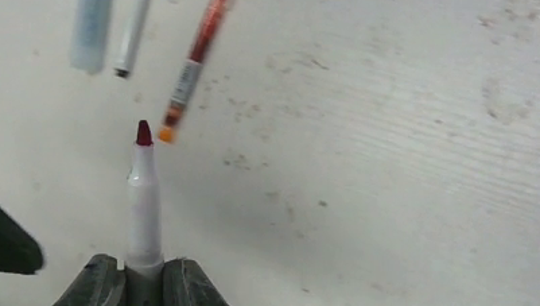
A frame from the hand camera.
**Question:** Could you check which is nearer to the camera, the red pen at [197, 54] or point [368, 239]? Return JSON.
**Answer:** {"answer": "point [368, 239]"}

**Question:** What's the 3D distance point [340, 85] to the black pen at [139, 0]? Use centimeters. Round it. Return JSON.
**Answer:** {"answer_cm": 18}

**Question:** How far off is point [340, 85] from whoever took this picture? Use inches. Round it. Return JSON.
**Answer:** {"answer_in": 14}

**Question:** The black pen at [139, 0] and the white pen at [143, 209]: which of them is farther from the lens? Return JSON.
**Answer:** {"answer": "black pen"}

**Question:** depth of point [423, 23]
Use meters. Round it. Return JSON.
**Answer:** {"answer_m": 0.34}

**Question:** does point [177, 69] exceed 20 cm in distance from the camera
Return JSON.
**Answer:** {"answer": true}

